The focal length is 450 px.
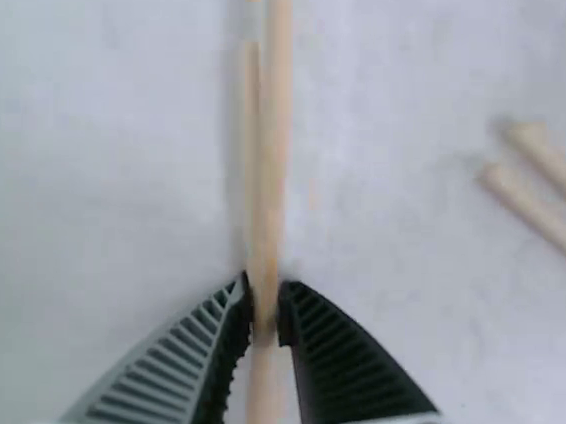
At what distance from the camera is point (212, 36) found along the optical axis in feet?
0.355

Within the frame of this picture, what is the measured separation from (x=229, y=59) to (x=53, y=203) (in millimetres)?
61

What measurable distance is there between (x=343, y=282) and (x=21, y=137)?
95mm

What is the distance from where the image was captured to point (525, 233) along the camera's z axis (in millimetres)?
124

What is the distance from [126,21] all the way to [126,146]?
0.099 feet

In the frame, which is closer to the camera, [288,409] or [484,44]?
[484,44]

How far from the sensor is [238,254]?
5.21 inches

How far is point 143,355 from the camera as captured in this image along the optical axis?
0.312 ft

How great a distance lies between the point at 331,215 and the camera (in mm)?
125

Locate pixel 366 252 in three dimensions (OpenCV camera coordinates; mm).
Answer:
(24, 11, 128)

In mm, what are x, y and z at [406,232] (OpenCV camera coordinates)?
(34, 6, 124)

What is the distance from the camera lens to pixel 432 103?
11.4 centimetres

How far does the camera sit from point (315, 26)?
0.110m

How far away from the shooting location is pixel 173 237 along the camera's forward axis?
0.419ft

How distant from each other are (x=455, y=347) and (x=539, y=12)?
93mm

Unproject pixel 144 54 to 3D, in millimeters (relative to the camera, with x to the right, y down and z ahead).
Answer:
(-33, -38, 108)

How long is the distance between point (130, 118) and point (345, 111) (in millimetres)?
55

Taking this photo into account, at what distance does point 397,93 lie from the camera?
0.370 feet

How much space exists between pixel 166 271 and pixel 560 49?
0.385 ft
